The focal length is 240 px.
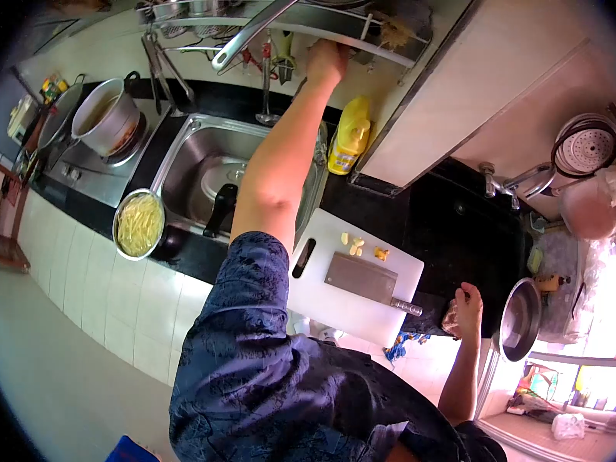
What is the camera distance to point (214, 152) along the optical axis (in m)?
0.843

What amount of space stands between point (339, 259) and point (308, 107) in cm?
39.7

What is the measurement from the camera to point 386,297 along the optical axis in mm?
588

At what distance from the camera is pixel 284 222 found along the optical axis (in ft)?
0.954

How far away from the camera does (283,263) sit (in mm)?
245

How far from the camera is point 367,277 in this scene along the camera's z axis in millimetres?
601

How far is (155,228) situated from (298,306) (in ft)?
1.419

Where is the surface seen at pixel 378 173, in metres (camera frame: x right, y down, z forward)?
(0.177, -0.147, 0.568)

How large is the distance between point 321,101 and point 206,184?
529mm

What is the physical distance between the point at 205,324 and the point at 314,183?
1.873 ft

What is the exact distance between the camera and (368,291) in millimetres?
594

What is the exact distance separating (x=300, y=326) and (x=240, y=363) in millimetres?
1143

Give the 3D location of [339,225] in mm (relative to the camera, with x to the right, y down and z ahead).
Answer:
(82, -15, 625)

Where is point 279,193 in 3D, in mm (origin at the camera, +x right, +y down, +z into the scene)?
(-37, -47, 294)

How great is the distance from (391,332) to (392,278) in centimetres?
15.4

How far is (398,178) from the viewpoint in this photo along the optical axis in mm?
565

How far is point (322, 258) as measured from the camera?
61.5 cm

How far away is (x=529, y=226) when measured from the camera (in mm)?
698
